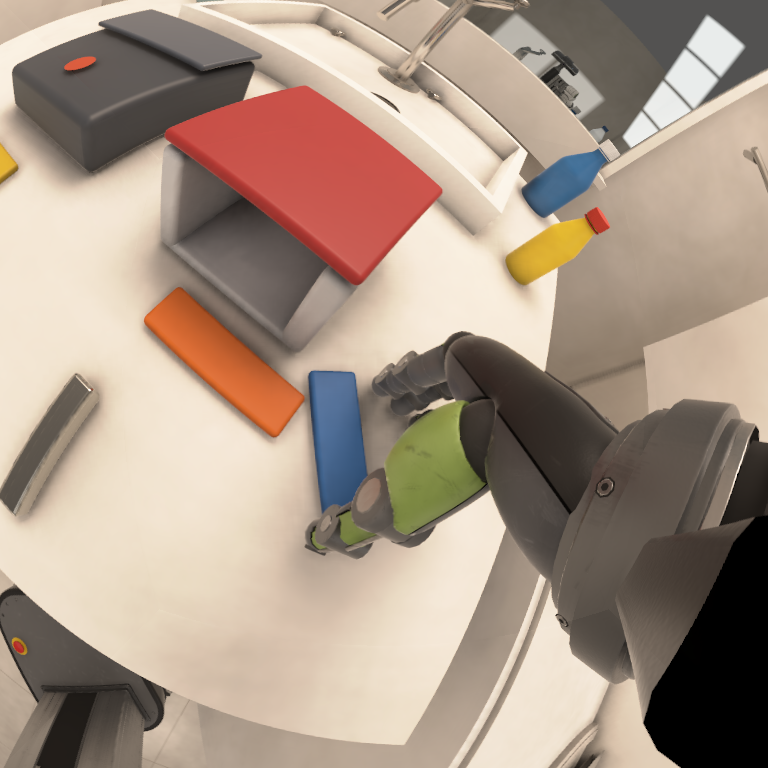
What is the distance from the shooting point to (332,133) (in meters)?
0.144

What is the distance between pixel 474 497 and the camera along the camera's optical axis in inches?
3.55

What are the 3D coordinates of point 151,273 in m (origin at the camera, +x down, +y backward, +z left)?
(-0.065, -0.156, 0.137)

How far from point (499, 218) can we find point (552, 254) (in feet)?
0.403

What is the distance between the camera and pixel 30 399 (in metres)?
0.102

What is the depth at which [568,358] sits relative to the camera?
1.401 meters

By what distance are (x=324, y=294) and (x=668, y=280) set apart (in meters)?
1.345

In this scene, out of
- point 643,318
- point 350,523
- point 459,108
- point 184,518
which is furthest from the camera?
point 643,318

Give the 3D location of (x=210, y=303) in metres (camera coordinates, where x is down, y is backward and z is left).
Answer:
(-0.047, -0.172, 0.101)

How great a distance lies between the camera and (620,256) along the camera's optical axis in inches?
36.46

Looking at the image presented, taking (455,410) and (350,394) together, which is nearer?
(455,410)

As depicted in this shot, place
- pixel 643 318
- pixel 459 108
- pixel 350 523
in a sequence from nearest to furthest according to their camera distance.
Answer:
pixel 350 523 → pixel 459 108 → pixel 643 318

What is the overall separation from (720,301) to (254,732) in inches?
72.74

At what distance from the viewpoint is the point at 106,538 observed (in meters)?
0.110

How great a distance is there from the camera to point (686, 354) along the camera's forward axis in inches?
22.40

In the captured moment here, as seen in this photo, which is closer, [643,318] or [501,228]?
[501,228]

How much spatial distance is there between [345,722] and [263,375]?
0.229m

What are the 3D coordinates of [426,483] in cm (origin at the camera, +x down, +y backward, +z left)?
(2.8, -8.9, -1.2)

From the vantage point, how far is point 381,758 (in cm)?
19.8

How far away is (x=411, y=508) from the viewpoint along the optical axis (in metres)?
0.094

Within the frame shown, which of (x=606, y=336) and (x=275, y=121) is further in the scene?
(x=606, y=336)

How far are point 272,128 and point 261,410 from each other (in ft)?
0.478

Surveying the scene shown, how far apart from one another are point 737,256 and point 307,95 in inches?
54.95
